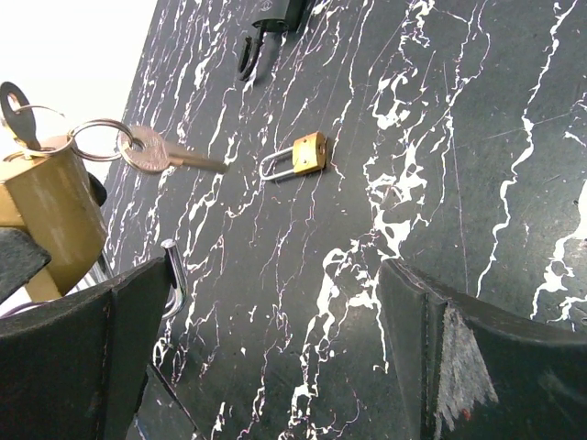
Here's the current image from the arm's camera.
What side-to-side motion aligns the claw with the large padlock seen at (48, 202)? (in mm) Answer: left by 63
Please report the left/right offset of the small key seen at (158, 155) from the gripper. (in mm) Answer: left by 37
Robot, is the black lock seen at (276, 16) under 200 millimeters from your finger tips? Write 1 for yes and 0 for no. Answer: 0
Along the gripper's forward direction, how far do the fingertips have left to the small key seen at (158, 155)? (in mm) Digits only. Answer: 13
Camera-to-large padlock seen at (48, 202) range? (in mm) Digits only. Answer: 103
